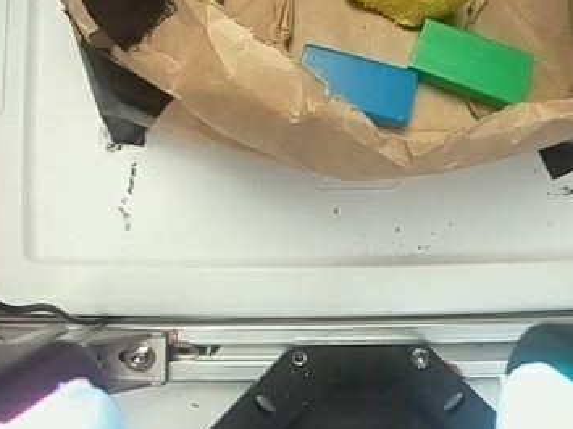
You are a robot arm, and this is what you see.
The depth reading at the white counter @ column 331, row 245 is 0.28 m.
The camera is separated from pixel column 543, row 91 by 0.28 m.
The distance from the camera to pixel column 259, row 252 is 0.28 m.
